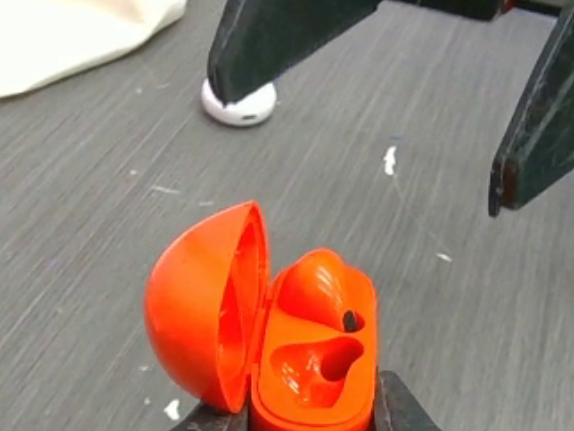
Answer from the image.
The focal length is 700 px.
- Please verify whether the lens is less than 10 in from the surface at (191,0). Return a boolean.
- False
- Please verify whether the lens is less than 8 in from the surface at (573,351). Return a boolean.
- False
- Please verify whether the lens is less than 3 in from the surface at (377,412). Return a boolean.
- False
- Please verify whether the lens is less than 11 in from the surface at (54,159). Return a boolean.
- False
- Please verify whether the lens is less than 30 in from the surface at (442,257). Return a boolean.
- True
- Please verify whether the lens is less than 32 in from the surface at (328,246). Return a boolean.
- True
